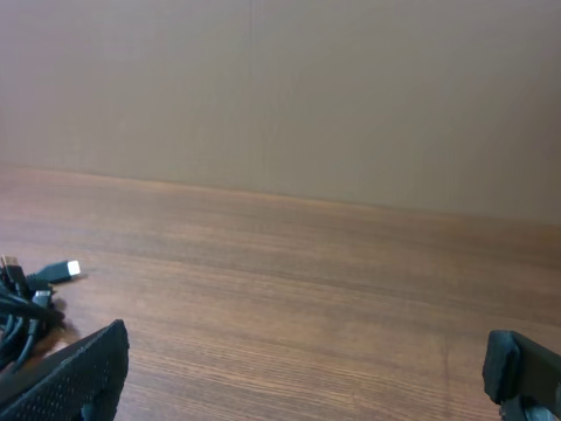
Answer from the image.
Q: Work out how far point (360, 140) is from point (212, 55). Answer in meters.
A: 0.261
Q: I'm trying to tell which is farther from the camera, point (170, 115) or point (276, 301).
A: point (170, 115)
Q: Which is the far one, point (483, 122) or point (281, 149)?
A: point (281, 149)
